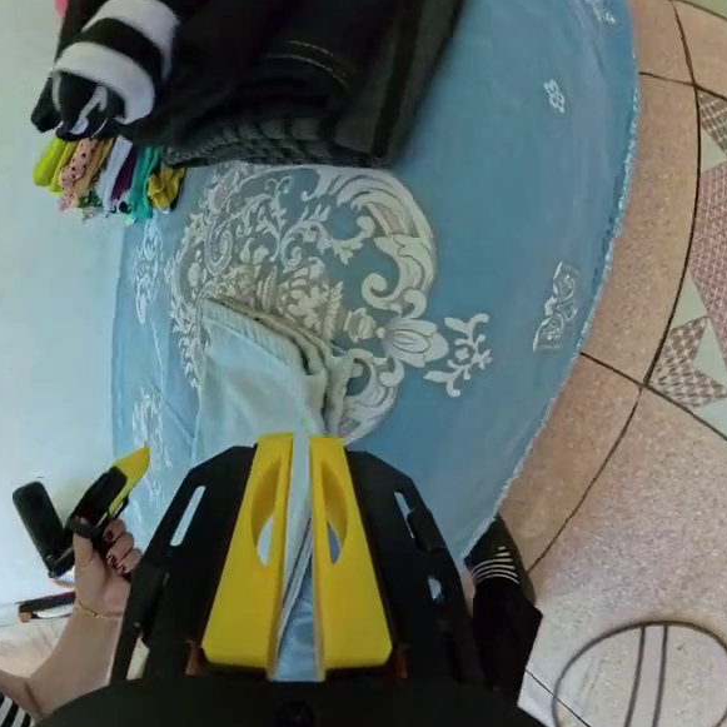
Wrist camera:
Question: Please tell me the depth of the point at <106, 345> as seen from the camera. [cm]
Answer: 102.8 centimeters.

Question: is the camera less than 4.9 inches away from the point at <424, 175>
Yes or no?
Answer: no

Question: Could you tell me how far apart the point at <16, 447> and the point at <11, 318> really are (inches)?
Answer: Looks like 19.8 inches.

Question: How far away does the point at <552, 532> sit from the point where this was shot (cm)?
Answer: I'd say 80.8 centimeters.

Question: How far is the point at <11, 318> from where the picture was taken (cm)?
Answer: Approximately 74.2 centimeters.

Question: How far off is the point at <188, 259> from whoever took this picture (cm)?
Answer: About 56.7 centimeters from the camera.

